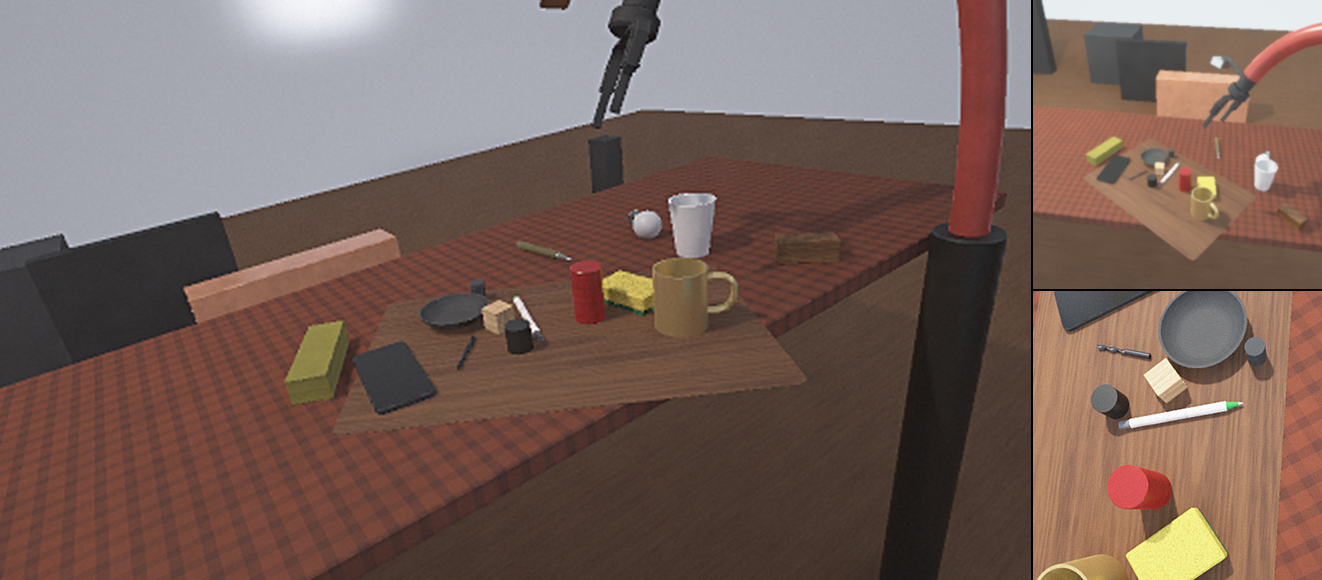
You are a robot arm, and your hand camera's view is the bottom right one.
> Give me the direct distance from the cap at x=1255, y=351 to the cylinder at x=1138, y=488. I need it in meters.
0.183m
> Please report the distance between the lens and the cylinder at x=1138, y=488. I need it in meters.
0.338m
> Is the cube at x=1165, y=381 nearer the camera than pixel x=1114, y=300, or is it the reverse?
the cube at x=1165, y=381
